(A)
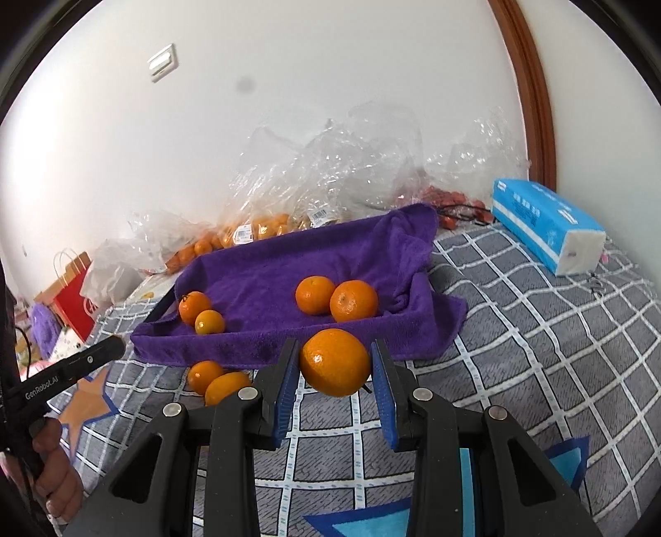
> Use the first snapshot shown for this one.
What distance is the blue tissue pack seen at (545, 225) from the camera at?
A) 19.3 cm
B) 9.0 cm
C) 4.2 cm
A
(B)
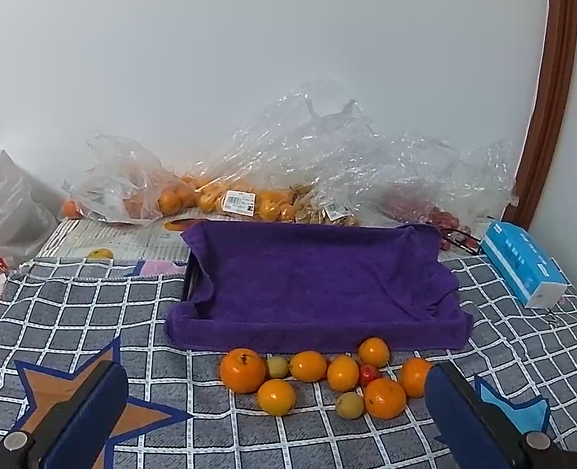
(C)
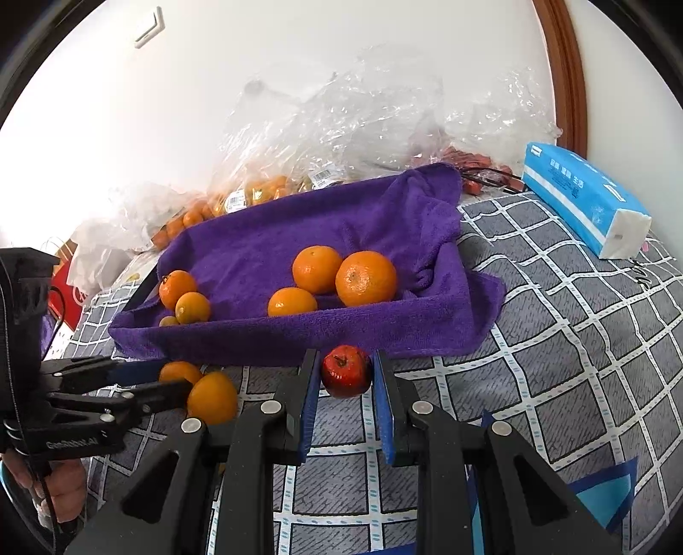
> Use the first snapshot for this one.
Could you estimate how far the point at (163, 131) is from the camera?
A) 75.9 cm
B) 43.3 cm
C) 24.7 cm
B
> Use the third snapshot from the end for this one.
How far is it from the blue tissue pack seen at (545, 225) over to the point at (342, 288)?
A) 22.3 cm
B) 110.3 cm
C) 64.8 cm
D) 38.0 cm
A
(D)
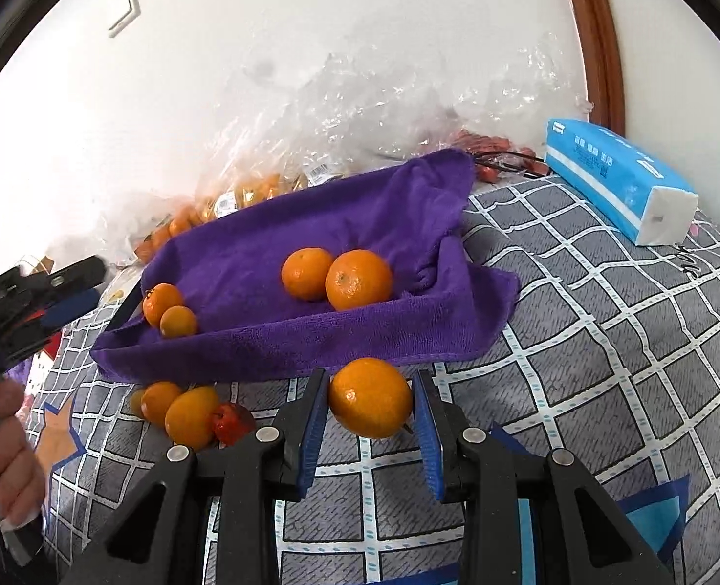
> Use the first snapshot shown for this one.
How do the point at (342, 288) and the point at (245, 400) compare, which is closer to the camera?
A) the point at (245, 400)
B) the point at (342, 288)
A
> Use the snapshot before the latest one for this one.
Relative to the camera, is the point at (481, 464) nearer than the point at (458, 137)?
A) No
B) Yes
B
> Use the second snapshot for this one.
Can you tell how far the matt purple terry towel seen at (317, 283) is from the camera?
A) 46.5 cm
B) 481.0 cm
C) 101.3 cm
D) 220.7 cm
A
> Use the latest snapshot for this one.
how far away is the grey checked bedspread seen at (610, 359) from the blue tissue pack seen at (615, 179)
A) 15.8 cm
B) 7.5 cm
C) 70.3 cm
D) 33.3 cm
A
